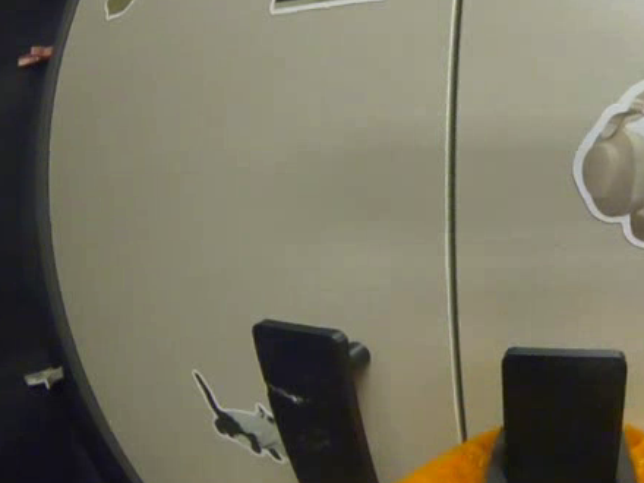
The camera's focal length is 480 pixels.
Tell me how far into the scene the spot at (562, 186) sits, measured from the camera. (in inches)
4.6 in.

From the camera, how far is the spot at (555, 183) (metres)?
0.118 m.

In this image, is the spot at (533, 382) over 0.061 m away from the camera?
Yes.

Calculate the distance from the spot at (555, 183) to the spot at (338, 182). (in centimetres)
7.0 cm.

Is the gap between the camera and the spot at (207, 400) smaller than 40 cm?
Yes.

